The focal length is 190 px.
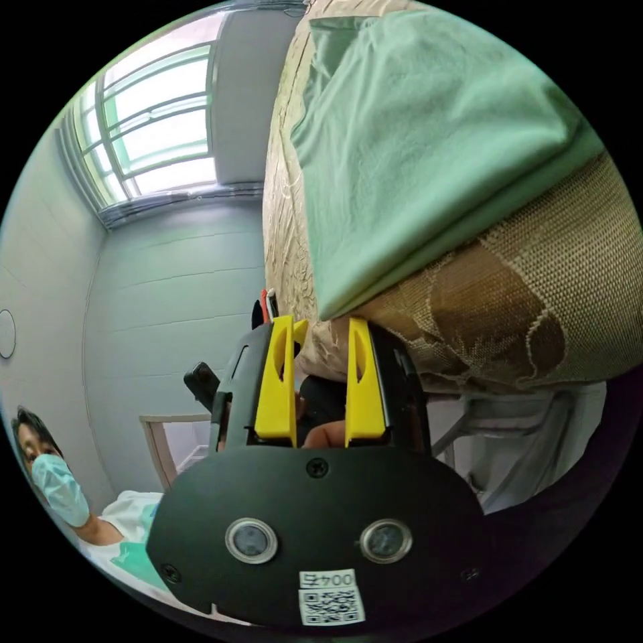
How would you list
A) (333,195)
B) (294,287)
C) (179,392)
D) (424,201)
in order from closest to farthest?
(424,201) < (333,195) < (294,287) < (179,392)

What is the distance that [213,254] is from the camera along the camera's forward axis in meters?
2.086

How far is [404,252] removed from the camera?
10.4 centimetres

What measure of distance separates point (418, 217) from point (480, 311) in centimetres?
5.9

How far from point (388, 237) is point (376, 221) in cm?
2.3

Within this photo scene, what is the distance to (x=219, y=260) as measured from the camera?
6.859ft

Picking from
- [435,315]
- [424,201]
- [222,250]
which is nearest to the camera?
[424,201]

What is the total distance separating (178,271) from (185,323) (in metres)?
0.708

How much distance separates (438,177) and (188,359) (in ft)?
7.742

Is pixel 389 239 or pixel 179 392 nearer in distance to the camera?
pixel 389 239

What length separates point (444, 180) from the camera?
6.2 centimetres

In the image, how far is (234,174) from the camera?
6.074ft

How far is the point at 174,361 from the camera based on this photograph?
170.2cm

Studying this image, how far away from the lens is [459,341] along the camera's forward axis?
0.317ft

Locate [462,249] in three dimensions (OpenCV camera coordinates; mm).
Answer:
(70, -39, 75)

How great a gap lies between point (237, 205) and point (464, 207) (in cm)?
318.1

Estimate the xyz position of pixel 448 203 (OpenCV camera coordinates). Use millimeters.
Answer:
(59, -58, 65)

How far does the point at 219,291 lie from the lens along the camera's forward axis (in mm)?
2019

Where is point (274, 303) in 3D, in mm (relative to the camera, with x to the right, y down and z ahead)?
(-292, -141, 1076)

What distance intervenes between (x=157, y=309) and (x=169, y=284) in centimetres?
34.7

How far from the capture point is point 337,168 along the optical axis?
164 millimetres

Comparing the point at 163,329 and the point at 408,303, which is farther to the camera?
the point at 163,329

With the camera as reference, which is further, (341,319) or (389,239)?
(341,319)
